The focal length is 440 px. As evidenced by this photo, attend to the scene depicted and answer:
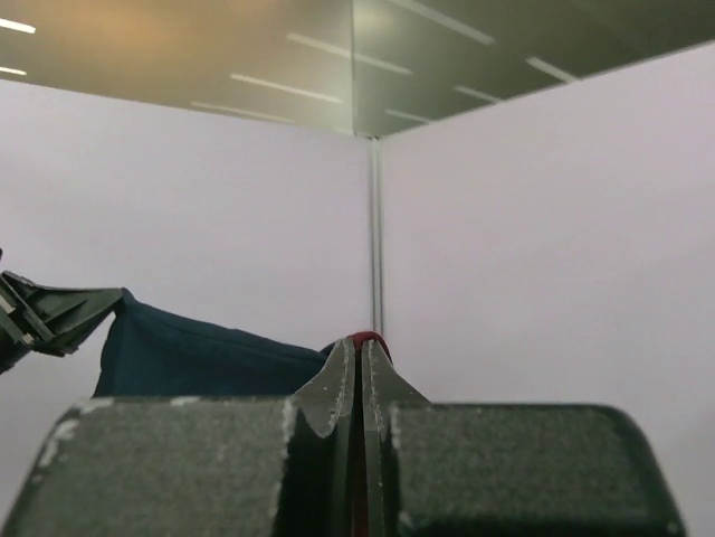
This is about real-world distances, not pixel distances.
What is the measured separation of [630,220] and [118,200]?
0.895 meters

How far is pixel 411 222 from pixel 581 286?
0.420 metres

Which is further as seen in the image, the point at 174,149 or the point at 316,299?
the point at 316,299

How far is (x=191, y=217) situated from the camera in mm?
849

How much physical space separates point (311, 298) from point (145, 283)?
37.3cm

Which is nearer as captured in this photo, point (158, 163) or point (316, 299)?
point (158, 163)

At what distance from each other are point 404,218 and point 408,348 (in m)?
0.340

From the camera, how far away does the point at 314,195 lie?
1.006 m

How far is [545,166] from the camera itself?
783 mm

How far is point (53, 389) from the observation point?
2.393ft

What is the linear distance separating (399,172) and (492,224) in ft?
0.935

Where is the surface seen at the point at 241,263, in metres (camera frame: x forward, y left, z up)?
(0.918, 0.275, -0.015)

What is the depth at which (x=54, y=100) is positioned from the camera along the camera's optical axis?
2.337 ft

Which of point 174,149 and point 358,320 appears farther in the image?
point 358,320

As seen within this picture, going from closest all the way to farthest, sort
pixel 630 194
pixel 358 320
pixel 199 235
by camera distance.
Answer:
pixel 630 194 < pixel 199 235 < pixel 358 320

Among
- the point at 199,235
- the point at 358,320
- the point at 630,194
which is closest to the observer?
the point at 630,194

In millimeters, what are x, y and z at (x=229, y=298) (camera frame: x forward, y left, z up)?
(909, 300, -89)

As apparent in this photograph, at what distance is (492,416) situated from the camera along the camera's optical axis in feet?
0.118

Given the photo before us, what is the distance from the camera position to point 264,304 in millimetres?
962

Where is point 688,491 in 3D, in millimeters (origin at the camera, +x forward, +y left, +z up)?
(675, -521, -388)

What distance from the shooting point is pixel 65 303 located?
459 millimetres

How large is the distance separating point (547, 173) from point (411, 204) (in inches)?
13.42

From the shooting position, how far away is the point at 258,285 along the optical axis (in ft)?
3.111
